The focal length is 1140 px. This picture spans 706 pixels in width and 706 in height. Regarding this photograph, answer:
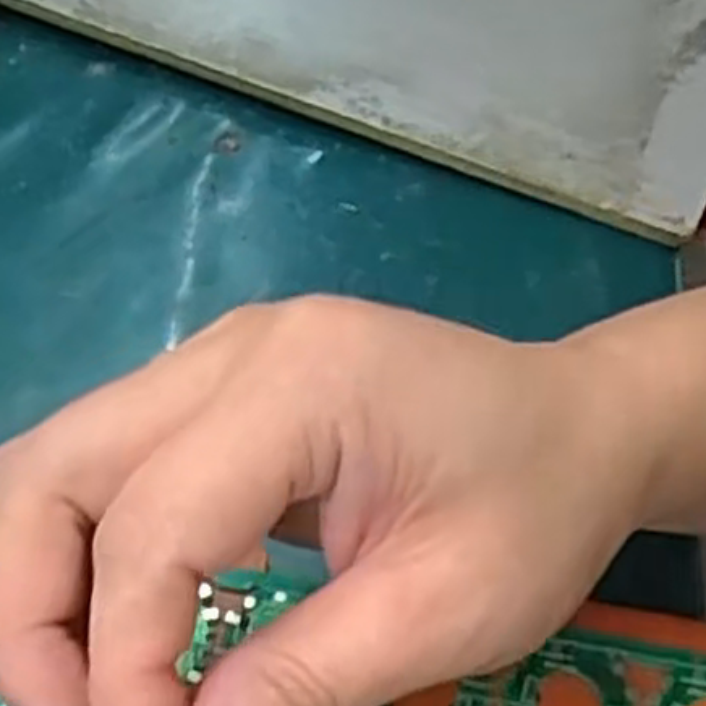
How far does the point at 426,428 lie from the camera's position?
0.626 ft

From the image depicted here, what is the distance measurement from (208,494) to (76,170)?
0.818 feet

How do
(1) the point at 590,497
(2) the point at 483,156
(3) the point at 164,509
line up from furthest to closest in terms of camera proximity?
(2) the point at 483,156 > (1) the point at 590,497 > (3) the point at 164,509

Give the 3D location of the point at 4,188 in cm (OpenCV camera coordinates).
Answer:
(-12.2, -5.7, 39.4)

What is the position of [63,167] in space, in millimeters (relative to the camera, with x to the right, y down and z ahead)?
(-102, -66, 401)

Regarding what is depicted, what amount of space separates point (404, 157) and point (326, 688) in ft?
0.835

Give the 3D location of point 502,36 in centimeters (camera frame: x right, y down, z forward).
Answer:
(5.6, -11.9, 42.8)

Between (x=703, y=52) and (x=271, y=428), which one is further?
(x=703, y=52)

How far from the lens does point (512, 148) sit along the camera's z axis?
399 mm

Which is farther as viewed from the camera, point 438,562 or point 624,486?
point 624,486

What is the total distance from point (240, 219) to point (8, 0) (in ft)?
0.468

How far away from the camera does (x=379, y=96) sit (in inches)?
16.20

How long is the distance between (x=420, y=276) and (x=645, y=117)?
4.08 inches

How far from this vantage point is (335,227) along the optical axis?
38.9 centimetres

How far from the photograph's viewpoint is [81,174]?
40.0 centimetres

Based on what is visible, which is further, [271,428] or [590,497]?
[590,497]

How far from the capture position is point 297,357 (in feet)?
0.620

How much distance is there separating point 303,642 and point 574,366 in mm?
77

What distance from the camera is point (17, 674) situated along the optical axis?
0.182 m

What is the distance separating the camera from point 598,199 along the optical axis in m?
0.389

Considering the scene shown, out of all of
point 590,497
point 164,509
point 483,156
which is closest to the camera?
point 164,509

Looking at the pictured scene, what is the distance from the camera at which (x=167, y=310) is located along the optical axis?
366 mm

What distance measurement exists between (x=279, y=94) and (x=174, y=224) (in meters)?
0.068
